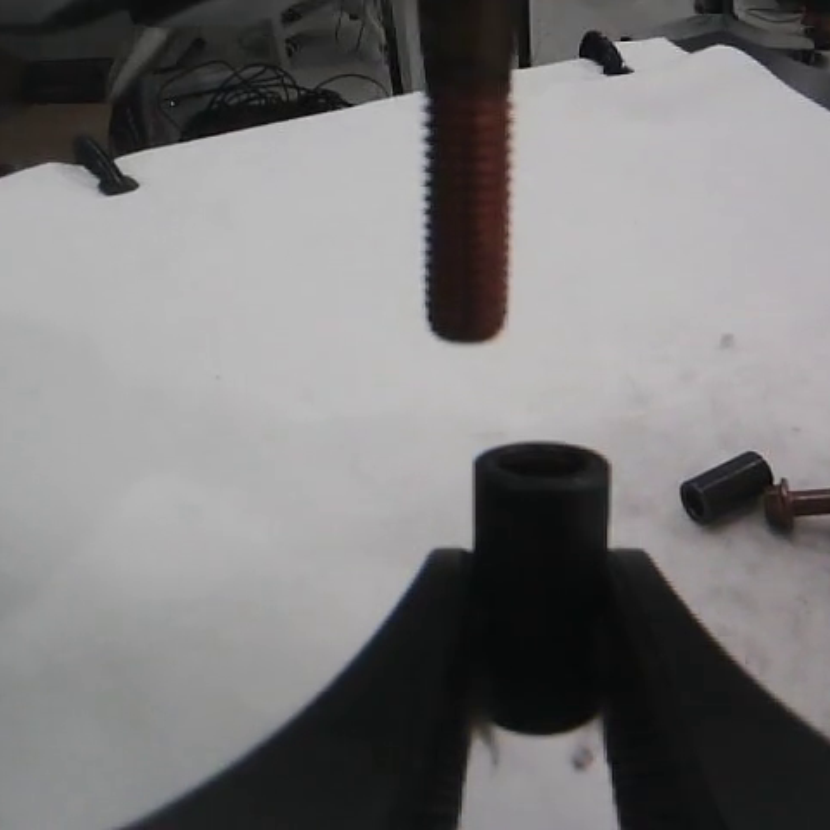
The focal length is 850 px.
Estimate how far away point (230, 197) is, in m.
0.55
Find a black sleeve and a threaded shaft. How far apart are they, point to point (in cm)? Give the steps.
Black sleeve: at (538, 573), depth ≈ 10.4 cm
Threaded shaft: at (466, 192), depth ≈ 9.0 cm
Offset in the image plane ≈ 4.4 cm
Depth offset = 10.4 - 9.0 = 1.4 cm
Distance = √(offset in the image plane² + depth offset²) = √(4.4² + 1.4²) = 4.6 cm
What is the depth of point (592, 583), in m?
0.11
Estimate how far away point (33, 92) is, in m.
1.80
